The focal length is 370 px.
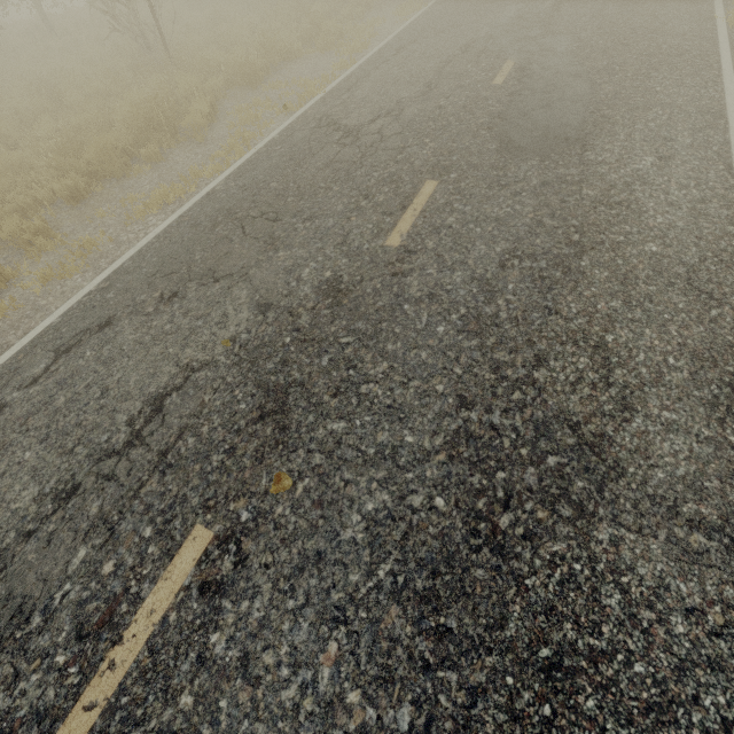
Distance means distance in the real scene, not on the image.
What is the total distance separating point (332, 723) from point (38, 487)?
297cm

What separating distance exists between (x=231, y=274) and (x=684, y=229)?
17.2ft

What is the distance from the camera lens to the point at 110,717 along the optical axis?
216 cm

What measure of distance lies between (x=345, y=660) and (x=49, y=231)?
7.56 meters

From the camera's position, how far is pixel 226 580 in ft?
8.23

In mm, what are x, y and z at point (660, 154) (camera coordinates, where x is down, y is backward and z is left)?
(-2887, -4980, -3977)

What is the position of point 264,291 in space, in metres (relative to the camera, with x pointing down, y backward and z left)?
(-0.87, -4.23, 1.18)

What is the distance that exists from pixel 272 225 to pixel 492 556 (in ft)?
15.3

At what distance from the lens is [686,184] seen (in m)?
4.57

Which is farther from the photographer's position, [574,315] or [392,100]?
[392,100]

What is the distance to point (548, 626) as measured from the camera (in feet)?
7.22

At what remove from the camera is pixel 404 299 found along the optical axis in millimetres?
3865

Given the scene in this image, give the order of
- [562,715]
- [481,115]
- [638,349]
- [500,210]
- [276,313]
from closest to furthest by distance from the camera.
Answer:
1. [562,715]
2. [638,349]
3. [276,313]
4. [500,210]
5. [481,115]

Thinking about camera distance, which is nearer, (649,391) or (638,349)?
(649,391)

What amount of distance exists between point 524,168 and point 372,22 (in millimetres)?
10055

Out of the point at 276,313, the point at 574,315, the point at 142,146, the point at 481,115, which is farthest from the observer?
the point at 142,146

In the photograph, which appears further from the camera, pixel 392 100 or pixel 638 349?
pixel 392 100

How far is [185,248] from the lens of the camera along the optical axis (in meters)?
5.05

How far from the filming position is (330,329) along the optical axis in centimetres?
374

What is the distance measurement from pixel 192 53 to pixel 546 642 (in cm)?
1536

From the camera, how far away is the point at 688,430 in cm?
281

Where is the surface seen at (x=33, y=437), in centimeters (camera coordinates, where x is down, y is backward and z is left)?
(67, -347, 315)

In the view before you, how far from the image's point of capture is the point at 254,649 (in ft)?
7.45
